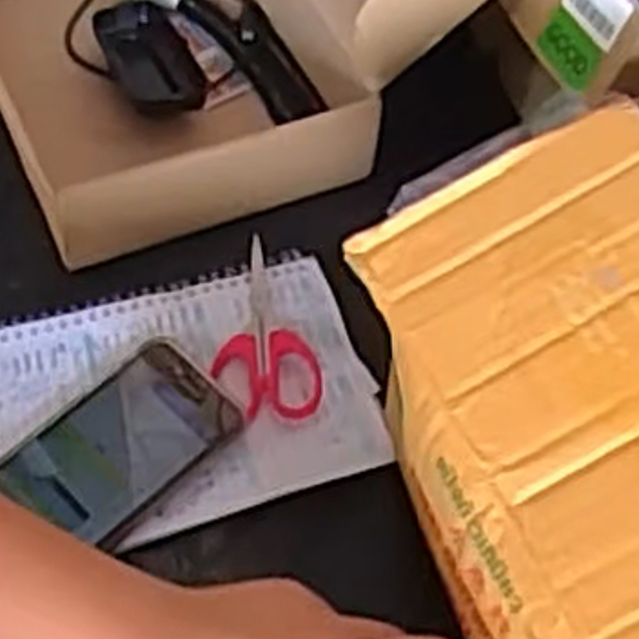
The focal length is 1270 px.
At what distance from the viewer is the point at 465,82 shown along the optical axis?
2.820 ft

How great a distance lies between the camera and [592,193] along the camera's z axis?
55.8 cm

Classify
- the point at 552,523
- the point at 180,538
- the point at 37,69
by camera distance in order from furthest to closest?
the point at 37,69 > the point at 180,538 > the point at 552,523

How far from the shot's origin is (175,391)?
0.701m

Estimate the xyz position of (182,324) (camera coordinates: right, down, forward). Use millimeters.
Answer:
(-78, 3, 724)

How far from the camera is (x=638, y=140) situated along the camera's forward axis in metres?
0.562

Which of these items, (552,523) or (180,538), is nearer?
(552,523)

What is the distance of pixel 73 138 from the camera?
82.8 cm

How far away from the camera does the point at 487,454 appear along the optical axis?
52.5 cm

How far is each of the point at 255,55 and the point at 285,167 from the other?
0.147m

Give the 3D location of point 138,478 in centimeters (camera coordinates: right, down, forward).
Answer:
(-9.5, 8.3, 67.3)

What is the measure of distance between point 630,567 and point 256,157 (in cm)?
33.9

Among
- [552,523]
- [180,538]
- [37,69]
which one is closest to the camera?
[552,523]

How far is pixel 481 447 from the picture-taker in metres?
0.527

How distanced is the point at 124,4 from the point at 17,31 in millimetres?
79

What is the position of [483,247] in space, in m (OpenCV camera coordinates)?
(0.073, -0.032, 0.565)

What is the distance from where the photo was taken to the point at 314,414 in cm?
69.9

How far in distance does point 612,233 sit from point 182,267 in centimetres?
28.8

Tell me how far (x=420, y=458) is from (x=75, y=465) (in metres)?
0.210

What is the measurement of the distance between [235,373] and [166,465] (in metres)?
0.067

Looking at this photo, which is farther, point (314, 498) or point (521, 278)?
point (314, 498)

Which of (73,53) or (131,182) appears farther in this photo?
(73,53)

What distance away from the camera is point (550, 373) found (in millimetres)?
532
